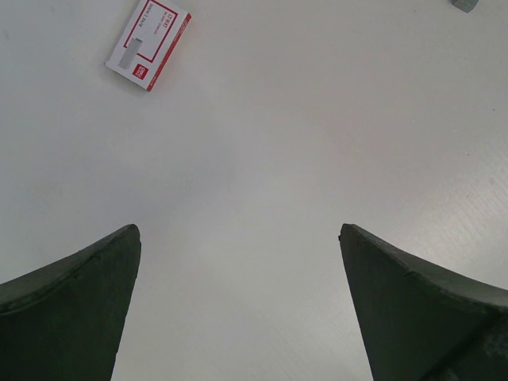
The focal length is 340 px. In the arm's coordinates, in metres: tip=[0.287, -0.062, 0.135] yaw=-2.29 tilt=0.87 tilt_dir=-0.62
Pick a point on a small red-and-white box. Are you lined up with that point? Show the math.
Small red-and-white box: pixel (159, 20)
Going straight down, the gripper lands at: (260, 211)
Gap right in the picture: about -0.078 m
Gap up in the picture: about 0.151 m
Picture right, in the arm's axes = (cos(yaw), sin(yaw)) = (cos(-2.29), sin(-2.29)) = (-0.659, -0.752)
Picture up, in the arm's axes = (-sin(yaw), cos(yaw)) = (0.752, -0.659)
Move = gap right * picture right + gap up * picture up = -0.078 * (-0.659, -0.752) + 0.151 * (0.752, -0.659) = (0.165, -0.041) m
New position = tip + move = (0.287, -0.062) + (0.165, -0.041) = (0.452, -0.103) m
Length of the move = sqrt(0.165^2 + (-0.041)^2) = 0.170 m
Lined up (within 0.02 m)? 0.170 >= 0.02, so no
